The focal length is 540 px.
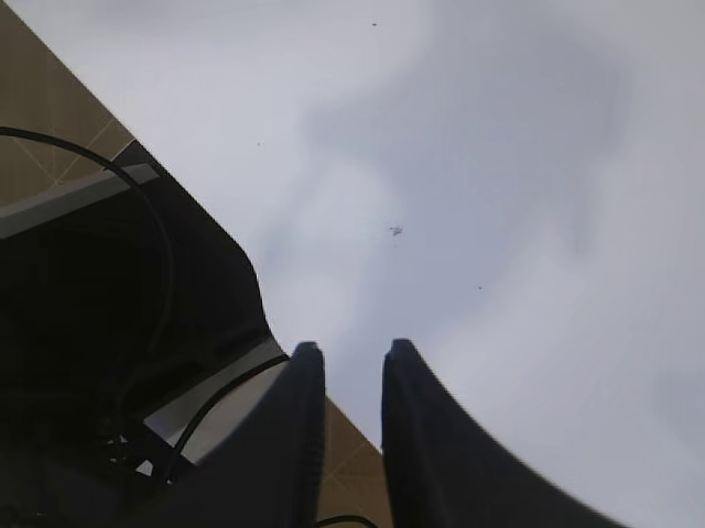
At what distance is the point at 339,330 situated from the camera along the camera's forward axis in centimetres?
31.8

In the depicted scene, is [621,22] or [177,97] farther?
[177,97]

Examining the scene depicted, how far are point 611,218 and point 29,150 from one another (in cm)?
132.0

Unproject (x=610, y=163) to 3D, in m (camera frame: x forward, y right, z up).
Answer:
(0.296, 0.139, 0.044)

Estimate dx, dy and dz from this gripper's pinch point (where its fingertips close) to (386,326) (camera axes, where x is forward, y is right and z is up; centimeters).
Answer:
(19.4, 1.9, -2.3)

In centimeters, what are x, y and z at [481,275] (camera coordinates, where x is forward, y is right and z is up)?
(30.7, 7.2, -1.8)

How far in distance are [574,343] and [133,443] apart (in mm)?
317

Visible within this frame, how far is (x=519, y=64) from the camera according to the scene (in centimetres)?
30.0

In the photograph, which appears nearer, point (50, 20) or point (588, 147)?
point (588, 147)

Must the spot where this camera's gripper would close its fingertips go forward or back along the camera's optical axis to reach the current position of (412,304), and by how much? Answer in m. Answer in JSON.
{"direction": "forward", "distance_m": 0.191}

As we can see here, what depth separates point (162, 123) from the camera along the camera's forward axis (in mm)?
326

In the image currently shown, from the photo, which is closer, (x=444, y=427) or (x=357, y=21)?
(x=444, y=427)

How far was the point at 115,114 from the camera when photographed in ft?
1.085

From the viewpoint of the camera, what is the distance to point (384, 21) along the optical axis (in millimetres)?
308

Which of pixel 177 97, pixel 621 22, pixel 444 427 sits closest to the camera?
pixel 444 427

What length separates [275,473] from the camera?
0.232ft

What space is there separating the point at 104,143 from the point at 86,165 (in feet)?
0.236

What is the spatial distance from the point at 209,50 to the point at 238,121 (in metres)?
0.045

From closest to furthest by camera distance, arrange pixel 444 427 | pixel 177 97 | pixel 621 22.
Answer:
pixel 444 427 → pixel 621 22 → pixel 177 97

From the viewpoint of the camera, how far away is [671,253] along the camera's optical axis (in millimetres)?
294

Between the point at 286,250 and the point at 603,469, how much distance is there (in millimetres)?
217

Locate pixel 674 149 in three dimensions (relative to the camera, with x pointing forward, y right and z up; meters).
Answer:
(0.292, 0.171, 0.051)

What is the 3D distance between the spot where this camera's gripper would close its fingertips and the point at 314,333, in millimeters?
202

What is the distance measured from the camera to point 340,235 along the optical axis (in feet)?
1.036

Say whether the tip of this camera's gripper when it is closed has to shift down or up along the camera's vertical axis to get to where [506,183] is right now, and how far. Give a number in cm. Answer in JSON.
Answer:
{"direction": "up", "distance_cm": 5.9}

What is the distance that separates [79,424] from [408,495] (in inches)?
15.34

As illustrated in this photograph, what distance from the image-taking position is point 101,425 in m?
0.406
